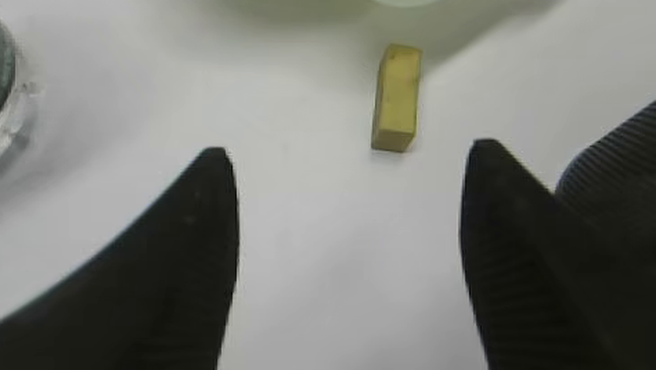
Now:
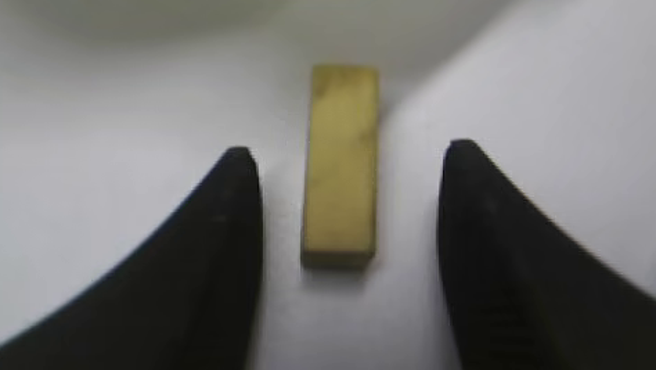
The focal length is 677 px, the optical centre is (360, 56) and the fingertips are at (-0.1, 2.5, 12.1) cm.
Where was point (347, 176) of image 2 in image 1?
[404, 97]
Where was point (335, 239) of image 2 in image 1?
[396, 124]
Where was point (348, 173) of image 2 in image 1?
[404, 95]
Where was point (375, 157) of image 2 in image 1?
[417, 93]
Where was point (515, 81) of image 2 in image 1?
[493, 68]
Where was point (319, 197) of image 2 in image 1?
[388, 105]
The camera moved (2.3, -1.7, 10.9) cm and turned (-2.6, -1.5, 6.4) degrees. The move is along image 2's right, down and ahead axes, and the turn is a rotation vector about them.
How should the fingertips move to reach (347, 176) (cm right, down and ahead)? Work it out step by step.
In image 1: (404, 97)
Lens distortion: small
Corrected for the turn = (404, 97) rotated by (2.6, 1.5, -6.4) degrees = (424, 60)
Parallax in y = 60 - 176 = -116 px
Pixels from centre = 60 - 56 = 4 px
Depth = (focal length * move down - pixels from centre * move ahead) / parallax = (677 * (-1.7) - 4 * 10.9) / (-116) = (-1150.9 - 43.6) / (-116) = -1194.5 / (-116) = 10.3 cm
Right of the camera = (x - centre x) * depth / focal length = (347 - 360) * 10.3 / 677 = -0.2 cm
Down from the camera = (y - centre y) * depth / focal length = (176 - 56) * 10.3 / 677 = 1.8 cm
Offset = (right, down, depth) - fingertips = (-0.2, 1.8, 10.3) - (-0.1, 2.5, 12.1) = (-0.1, -0.7, -1.8) cm
Would the fingertips close on that exact spot? maybe
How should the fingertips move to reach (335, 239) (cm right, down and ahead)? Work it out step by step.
In image 1: (396, 124)
Lens distortion: small
Corrected for the turn = (396, 124) rotated by (2.6, 1.5, -6.4) degrees = (419, 88)
Parallax in y = 88 - 239 = -151 px
Pixels from centre = 88 - 56 = 32 px
Depth = (focal length * move down - pixels from centre * move ahead) / parallax = (677 * (-1.7) - 32 * 10.9) / (-151) = (-1150.9 - 348.8) / (-151) = -1499.7 / (-151) = 9.9 cm
Right of the camera = (x - centre x) * depth / focal length = (335 - 360) * 9.9 / 677 = -0.4 cm
Down from the camera = (y - centre y) * depth / focal length = (239 - 56) * 9.9 / 677 = 2.7 cm
Offset = (right, down, depth) - fingertips = (-0.4, 2.7, 9.9) - (-0.1, 2.5, 12.1) = (-0.3, 0.2, -2.2) cm
Would the fingertips close on that exact spot? yes
